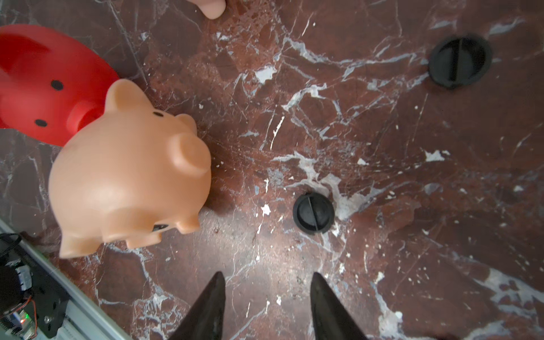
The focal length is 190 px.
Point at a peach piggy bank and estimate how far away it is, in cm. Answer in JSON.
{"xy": [131, 177], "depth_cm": 12.4}
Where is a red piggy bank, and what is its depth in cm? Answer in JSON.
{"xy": [57, 79], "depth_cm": 16.7}
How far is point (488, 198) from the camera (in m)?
0.137
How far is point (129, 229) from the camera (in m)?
0.120
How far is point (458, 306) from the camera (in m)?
0.142
